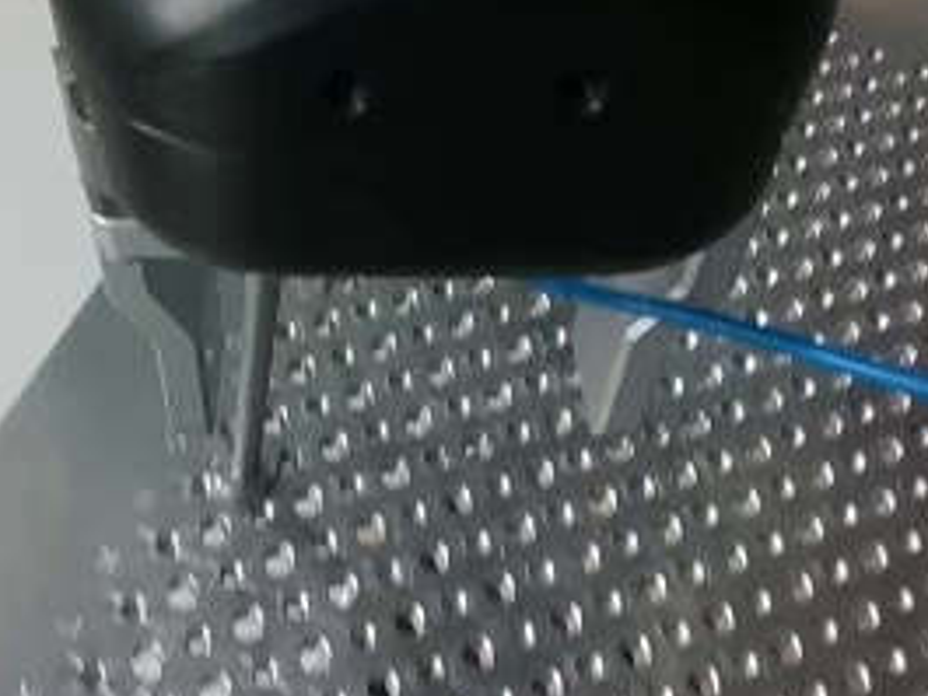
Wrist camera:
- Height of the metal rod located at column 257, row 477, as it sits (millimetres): 97
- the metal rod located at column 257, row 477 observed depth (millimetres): 312
